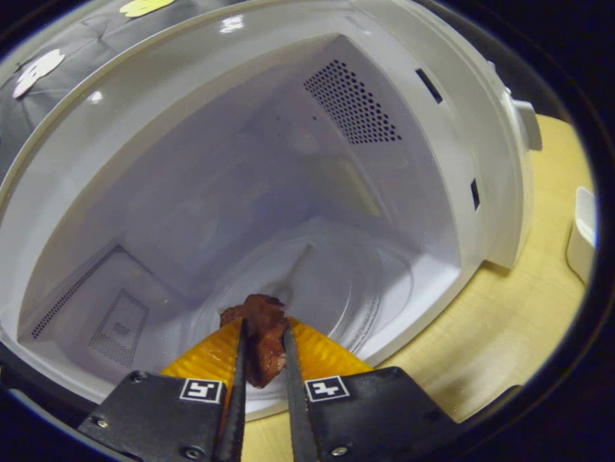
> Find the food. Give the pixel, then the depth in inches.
260,332, 5 inches
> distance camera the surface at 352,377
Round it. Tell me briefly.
About 3 inches from the camera.
